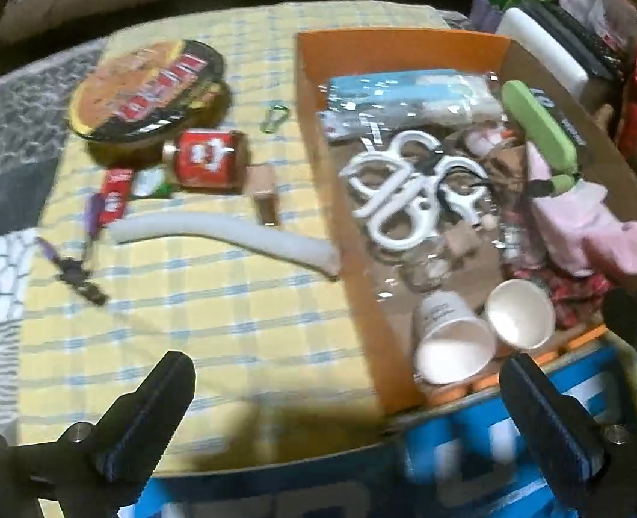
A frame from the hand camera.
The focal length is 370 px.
> Locate the white tube and estimate the distance from the camera (inches). Don't guess: give "none" if it isn't shown.
x=230, y=238, 10.7 inches
> Where in the image do you see a yellow checked cloth, and how far from the camera (in inches)? Don't guess: give "none" if it isn't shown.
x=236, y=316, 10.0 inches
> purple keychain visible?
yes
> Find a red jar. Give the pixel, then the depth in inches. Don't guess: give "none" if it isn't shown.
x=209, y=156, 10.6 inches
